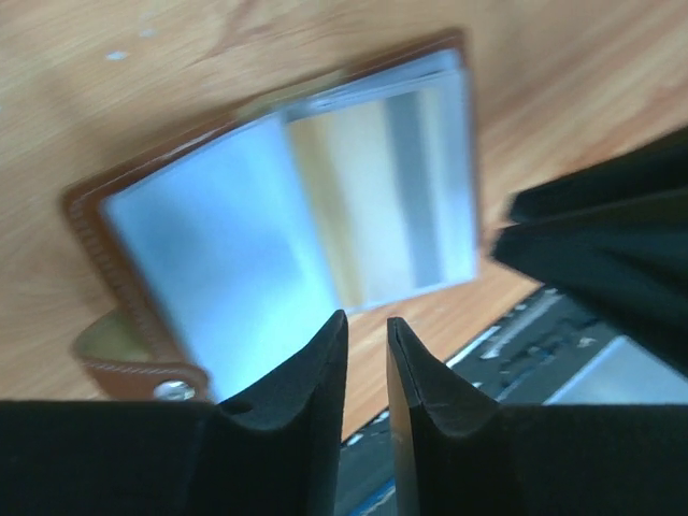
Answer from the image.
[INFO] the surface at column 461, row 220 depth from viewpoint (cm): 21.2
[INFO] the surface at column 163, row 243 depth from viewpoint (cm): 15.7
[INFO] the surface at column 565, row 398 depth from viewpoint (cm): 36.8
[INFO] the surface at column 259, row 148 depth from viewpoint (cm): 15.8
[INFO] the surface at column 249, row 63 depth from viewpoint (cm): 15.1
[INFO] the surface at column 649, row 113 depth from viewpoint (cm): 26.4
